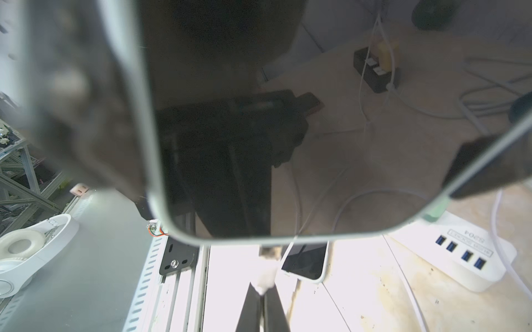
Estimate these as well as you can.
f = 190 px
Query: Is the white power strip located at the right of the gripper, in this picture?
Result: Yes.
Query: How far should I advance the hand so its fingertips are level with the phone, in m? Reply in plain English.
Result: Measured along the approach axis, the fingertips are short of the phone by 0.109 m.
Query: How far must the jaws travel forward to reach the level of the white power strip, in m? Reply in plain English.
Result: Only counting the approach direction, the white power strip is forward of the fingertip plane by 0.080 m.
Query: Is the phone on the gripper's right or left side? Reply in plain English.
Result: The phone lies to the gripper's right.
